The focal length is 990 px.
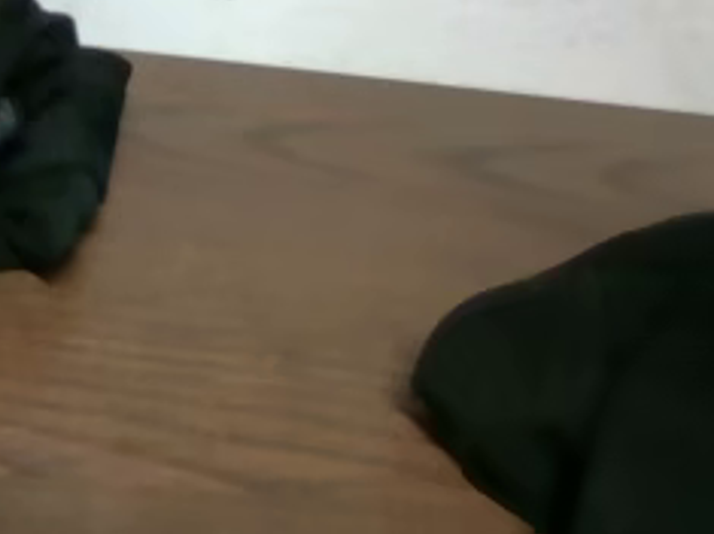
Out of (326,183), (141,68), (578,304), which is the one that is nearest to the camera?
(578,304)

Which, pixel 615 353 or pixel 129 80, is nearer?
pixel 615 353

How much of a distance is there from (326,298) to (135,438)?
0.12 meters

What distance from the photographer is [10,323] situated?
37.2 cm

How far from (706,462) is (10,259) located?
10.54 inches

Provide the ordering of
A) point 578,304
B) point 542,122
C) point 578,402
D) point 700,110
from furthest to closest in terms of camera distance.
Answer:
point 700,110
point 542,122
point 578,304
point 578,402

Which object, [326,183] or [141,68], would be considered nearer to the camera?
[326,183]

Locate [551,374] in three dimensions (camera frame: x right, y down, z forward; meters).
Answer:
(0.064, 0.036, 0.345)

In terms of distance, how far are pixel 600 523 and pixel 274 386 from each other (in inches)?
5.01

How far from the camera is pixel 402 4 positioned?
607mm

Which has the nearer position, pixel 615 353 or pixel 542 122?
pixel 615 353

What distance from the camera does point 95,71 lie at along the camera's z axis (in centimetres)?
49.1

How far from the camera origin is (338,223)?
0.48 meters

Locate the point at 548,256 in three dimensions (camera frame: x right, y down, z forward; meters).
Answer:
(0.091, -0.006, 0.492)

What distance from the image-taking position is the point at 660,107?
2.209 feet

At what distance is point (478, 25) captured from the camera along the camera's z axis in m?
0.62

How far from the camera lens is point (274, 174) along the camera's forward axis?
1.661 feet

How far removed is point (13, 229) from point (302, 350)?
126 mm

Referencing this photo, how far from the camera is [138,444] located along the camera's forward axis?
0.34 meters

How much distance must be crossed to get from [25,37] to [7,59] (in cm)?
3.0

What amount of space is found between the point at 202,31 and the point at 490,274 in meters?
0.25

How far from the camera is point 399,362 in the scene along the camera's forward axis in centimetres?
40.2

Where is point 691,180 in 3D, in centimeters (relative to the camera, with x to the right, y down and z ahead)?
(19.1, -5.1, 59.1)
